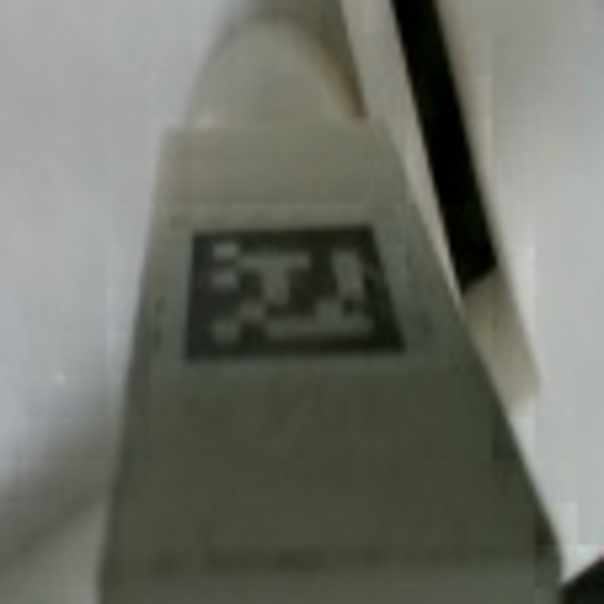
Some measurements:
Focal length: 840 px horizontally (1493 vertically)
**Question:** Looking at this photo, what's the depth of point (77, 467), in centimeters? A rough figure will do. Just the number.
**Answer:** 16

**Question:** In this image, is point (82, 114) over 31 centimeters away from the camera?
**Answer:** No

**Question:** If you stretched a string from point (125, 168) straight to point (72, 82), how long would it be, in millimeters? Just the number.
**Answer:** 13

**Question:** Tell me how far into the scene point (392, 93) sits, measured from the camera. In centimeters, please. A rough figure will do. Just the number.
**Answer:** 13

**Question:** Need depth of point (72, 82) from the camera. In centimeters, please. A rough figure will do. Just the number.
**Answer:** 15

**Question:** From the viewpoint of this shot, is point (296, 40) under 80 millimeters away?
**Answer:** No

